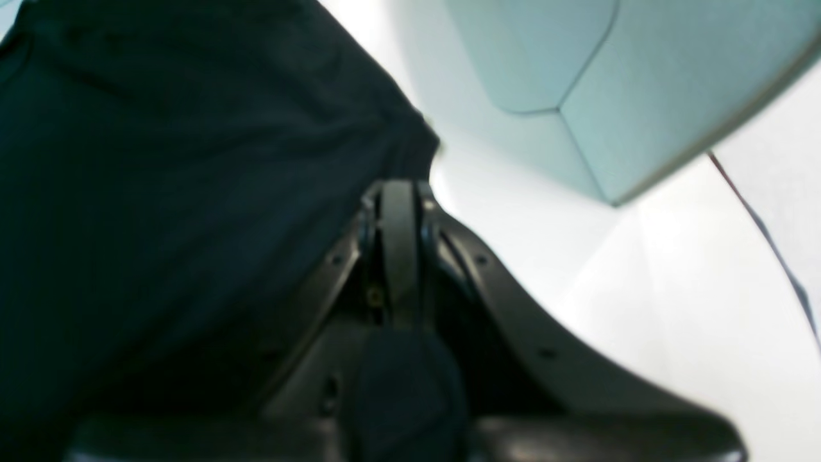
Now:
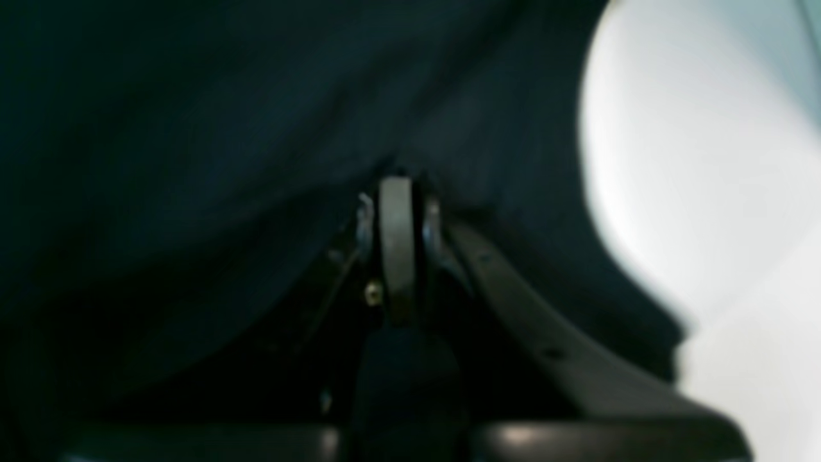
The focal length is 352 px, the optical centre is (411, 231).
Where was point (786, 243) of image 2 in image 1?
[577, 263]
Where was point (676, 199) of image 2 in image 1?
[502, 250]
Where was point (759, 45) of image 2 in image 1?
[531, 156]
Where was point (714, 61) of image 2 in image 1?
[506, 170]
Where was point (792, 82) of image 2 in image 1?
[556, 172]
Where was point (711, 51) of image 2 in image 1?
[503, 164]
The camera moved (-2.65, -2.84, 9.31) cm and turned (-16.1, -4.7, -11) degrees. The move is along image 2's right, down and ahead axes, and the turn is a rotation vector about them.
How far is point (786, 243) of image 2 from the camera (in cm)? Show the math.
Match in image 1: (577, 263)
Lens distortion: small
With the camera's turn undone = (577, 263) rotated by (16.1, 4.7, 11) degrees = (614, 199)
Disparity in x = 614 - 786 = -172 px
Pixels from centre = 614 - 411 = 203 px
Depth = (focal length × move right - pixels from centre × move ahead) / disparity = (352 × (-2.65) - 203 × 9.31) / (-172) = (-932.8 - 1889.93) / (-172) = -2822.73 / (-172) = 16.4 cm
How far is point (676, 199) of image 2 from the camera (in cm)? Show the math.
Match in image 1: (502, 250)
Lens distortion: small
With the camera's turn undone = (502, 250) rotated by (16.1, 4.7, 11) degrees = (540, 170)
Disparity in x = 540 - 676 = -136 px
Pixels from centre = 540 - 411 = 129 px
Depth = (focal length × move right - pixels from centre × move ahead) / disparity = (352 × (-2.65) - 129 × 9.31) / (-136) = (-932.8 - 1200.99) / (-136) = -2133.79 / (-136) = 15.7 cm
